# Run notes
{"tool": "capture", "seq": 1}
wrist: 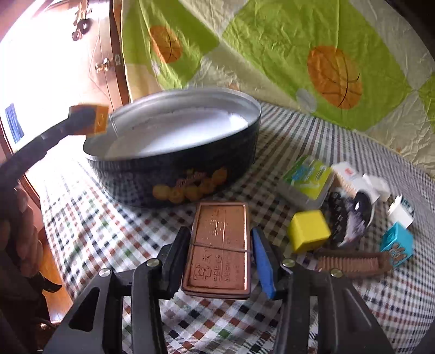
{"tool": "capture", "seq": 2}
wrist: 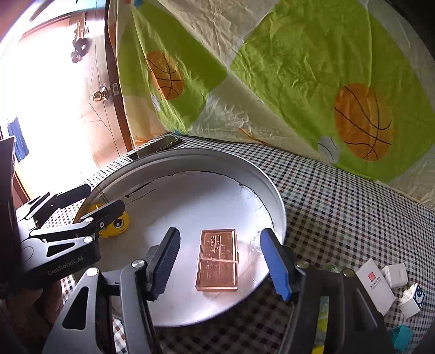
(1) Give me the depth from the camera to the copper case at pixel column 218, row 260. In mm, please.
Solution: Roughly 163 millimetres from the viewpoint.
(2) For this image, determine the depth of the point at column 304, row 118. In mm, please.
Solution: Close to 299 millimetres.
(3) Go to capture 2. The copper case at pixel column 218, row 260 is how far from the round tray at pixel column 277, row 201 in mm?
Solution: Around 91 millimetres, point to point.
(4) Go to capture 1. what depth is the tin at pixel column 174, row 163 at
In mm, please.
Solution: Approximately 134 millimetres.
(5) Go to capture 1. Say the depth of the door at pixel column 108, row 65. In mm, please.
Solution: Roughly 476 millimetres from the viewpoint.
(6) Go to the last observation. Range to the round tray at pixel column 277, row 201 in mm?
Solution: Looks like 180 millimetres.
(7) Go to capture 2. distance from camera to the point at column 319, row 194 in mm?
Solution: It's 265 millimetres away.
